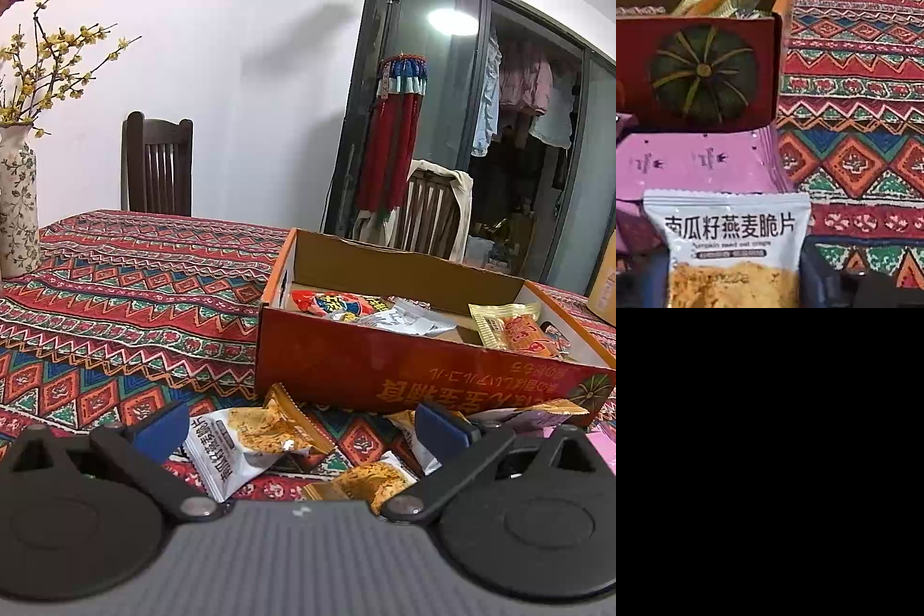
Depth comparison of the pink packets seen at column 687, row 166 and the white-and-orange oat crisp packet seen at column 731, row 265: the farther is the pink packets.
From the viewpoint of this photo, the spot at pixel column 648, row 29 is 8.2 inches away.
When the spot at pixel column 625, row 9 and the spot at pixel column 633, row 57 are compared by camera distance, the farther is the spot at pixel column 625, row 9.
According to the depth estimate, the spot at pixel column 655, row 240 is 6.4 inches from the camera.
